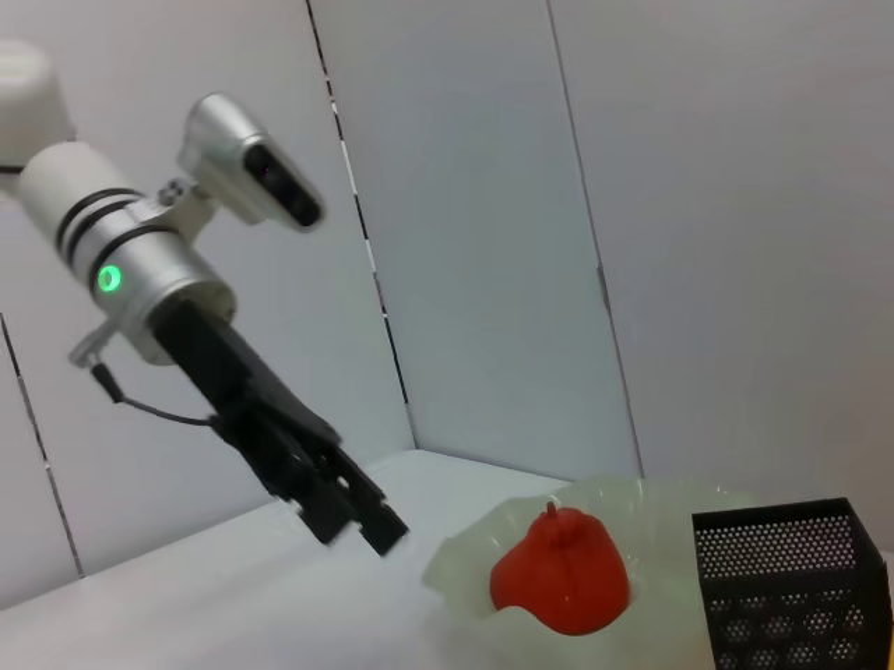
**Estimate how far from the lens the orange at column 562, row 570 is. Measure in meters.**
0.532 meters

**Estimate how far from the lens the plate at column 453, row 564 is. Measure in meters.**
0.566 meters

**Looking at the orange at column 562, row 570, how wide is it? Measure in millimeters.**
79 millimeters

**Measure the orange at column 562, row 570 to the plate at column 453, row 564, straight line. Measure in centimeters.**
7.7 centimeters

